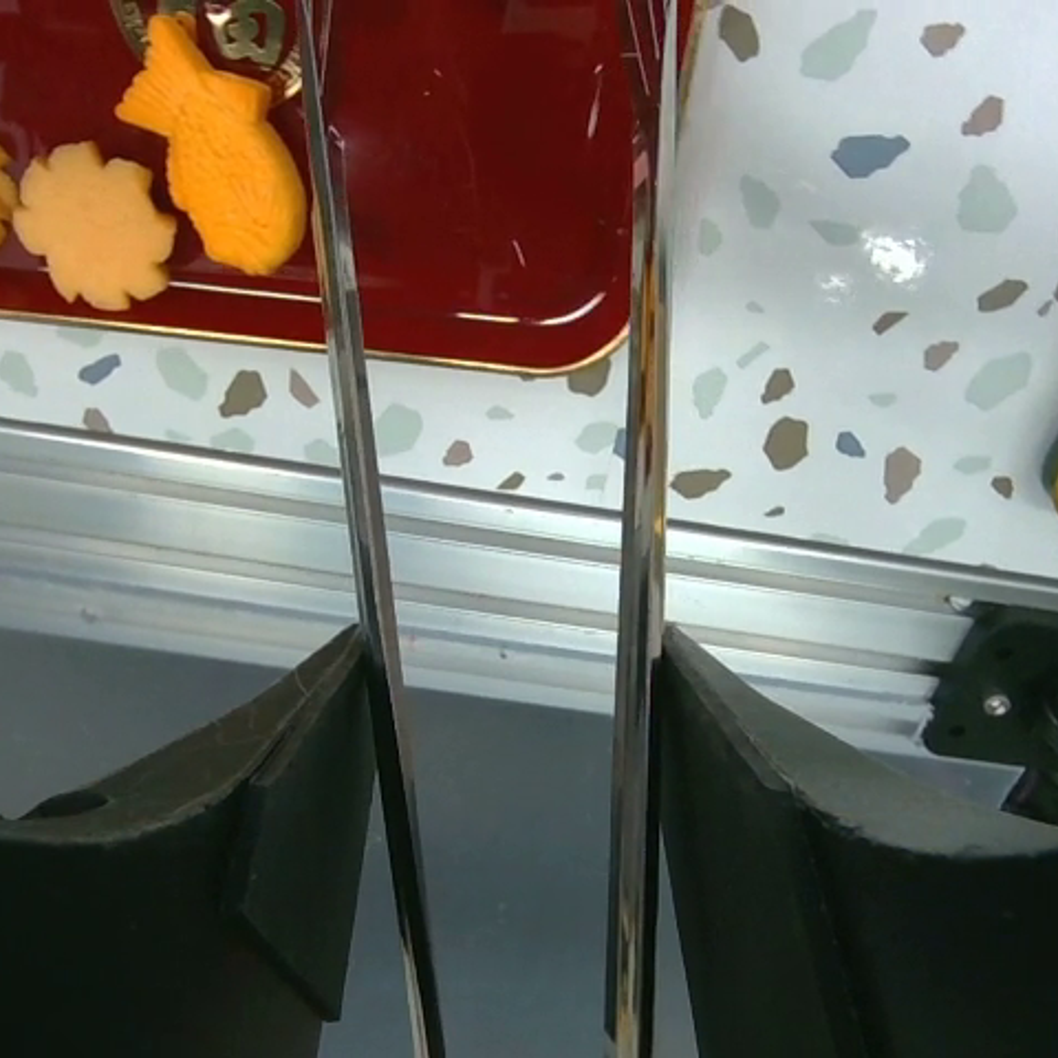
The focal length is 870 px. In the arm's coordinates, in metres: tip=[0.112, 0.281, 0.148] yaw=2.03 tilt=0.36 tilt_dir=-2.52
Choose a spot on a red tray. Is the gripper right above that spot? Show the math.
Red tray: pixel (483, 199)
Going straight down, the gripper lands at: (545, 372)
Offset right in the picture ≈ -0.018 m
Offset up in the picture ≈ 0.052 m
Picture right, in the arm's axes = (cos(yaw), sin(yaw)) = (cos(2.03), sin(2.03)) = (-0.443, 0.896)
Picture up, in the arm's axes = (-sin(yaw), cos(yaw)) = (-0.896, -0.443)
Move = offset right × picture right + offset up × picture up = -0.018 × (-0.443, 0.896) + 0.052 × (-0.896, -0.443) = (-0.039, -0.039) m
Goal = tip + move = (0.112, 0.281) + (-0.039, -0.039) = (0.073, 0.242) m
Length of the move = √((-0.039)² + (-0.039)²) = 0.055 m
Lined up (within 0.02 m)? 0.055 ≥ 0.02, so no
